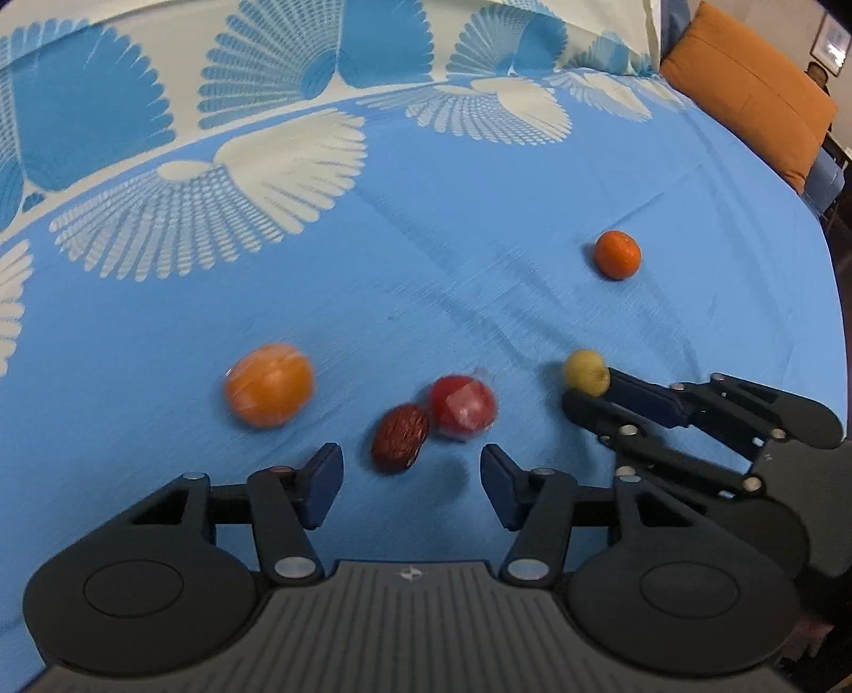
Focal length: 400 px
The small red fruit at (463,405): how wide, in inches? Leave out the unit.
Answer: 1.2
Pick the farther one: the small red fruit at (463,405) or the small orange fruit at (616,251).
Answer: small orange fruit
